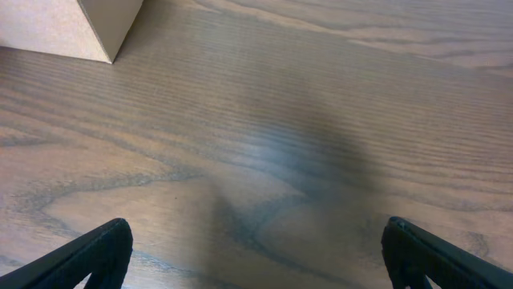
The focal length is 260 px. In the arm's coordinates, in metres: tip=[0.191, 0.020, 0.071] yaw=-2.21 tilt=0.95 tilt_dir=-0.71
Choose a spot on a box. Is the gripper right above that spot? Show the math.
Box: at (75, 28)
Spot straight below the gripper: (241, 260)
Offset right in the image ≈ -0.137 m
Offset up in the image ≈ 0.162 m
Image right, in the arm's axes = (cos(yaw), sin(yaw)) = (cos(-2.21), sin(-2.21)) = (-0.597, -0.803)
Image up, in the arm's axes = (-sin(yaw), cos(yaw)) = (0.803, -0.597)
Move = offset right * image right + offset up * image up = -0.137 * (-0.597, -0.803) + 0.162 * (0.803, -0.597) = (0.212, 0.013) m
Goal = tip + move = (0.191, 0.020) + (0.212, 0.013) = (0.403, 0.033) m
Distance to move = sqrt(0.212^2 + 0.013^2) = 0.212 m
Lined up (within 0.02 m)? 0.212 >= 0.02, so no
